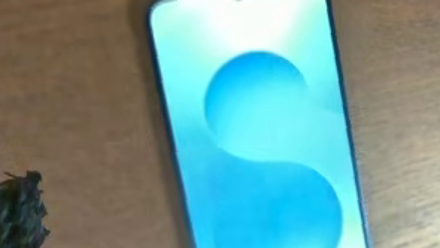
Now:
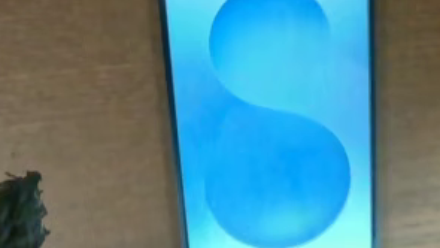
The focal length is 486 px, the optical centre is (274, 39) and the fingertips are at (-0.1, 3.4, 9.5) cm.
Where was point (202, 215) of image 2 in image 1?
out of view
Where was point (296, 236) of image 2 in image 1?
out of view
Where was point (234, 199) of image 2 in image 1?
out of view
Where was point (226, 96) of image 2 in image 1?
[225, 157]
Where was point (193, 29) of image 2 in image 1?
[189, 102]
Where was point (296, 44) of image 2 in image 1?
[279, 102]
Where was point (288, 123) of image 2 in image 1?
[281, 173]
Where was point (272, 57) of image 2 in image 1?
[260, 117]
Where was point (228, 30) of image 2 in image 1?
[221, 98]
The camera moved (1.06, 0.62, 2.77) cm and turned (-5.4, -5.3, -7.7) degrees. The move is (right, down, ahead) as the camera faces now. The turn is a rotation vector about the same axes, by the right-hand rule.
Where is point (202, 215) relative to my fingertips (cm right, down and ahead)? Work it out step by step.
Same point in image 1: out of view, so can't triangulate
Depth ~ 18.2 cm
Right of the camera = (x - centre x) * depth / focal length = (202 - 274) * 18.2 / 486 = -2.7 cm
Down from the camera = (y - centre y) * depth / focal length = (215 - 39) * 18.2 / 486 = 6.6 cm
Offset = (right, down, depth) - fingertips = (-2.7, 6.6, 18.2) - (-0.1, 3.4, 9.5) = (-2.6, 3.2, 8.7) cm
Between the fingers? no
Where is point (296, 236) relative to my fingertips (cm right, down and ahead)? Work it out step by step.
Same point in image 1: out of view, so can't triangulate
Depth ~ 18.8 cm
Right of the camera = (x - centre x) * depth / focal length = (296 - 274) * 18.8 / 486 = 0.9 cm
Down from the camera = (y - centre y) * depth / focal length = (236 - 39) * 18.8 / 486 = 7.6 cm
Offset = (right, down, depth) - fingertips = (0.9, 7.6, 18.8) - (-0.1, 3.4, 9.5) = (1.0, 4.2, 9.3) cm
Between the fingers? no
